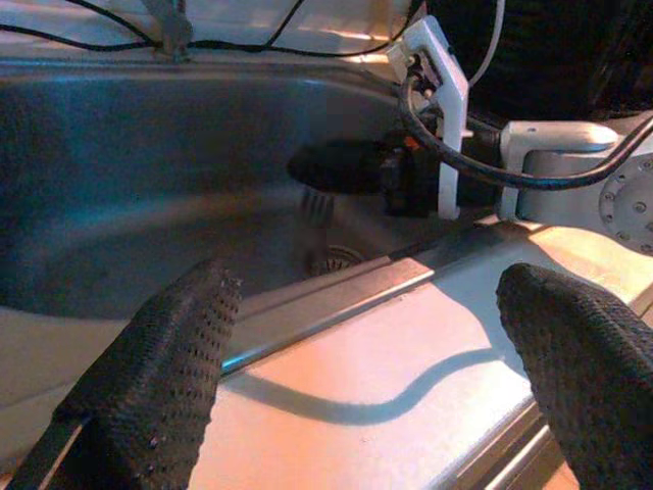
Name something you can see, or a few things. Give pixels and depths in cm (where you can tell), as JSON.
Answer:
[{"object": "fork", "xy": [315, 205], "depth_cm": 58.6}, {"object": "drain", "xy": [335, 261]}]

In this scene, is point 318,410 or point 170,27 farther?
point 170,27

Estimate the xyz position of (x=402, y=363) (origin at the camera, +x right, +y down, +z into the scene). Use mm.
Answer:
(29, 47, 162)

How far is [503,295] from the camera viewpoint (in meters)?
0.099

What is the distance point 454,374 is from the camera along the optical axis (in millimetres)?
162

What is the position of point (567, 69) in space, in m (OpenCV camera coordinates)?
(0.248, -0.183, 0.425)

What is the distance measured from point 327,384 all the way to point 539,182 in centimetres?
13.8

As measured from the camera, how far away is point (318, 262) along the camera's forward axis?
0.512 m

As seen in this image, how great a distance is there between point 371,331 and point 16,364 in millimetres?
127

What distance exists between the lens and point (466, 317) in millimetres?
190

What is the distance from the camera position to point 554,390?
7.8cm

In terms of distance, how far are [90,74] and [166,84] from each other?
73 millimetres

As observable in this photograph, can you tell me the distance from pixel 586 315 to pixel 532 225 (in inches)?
8.81

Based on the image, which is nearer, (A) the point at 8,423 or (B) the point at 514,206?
(A) the point at 8,423

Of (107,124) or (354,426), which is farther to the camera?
(107,124)

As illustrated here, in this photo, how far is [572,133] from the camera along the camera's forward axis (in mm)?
220

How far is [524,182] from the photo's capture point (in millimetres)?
197

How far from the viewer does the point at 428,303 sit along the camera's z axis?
193 mm
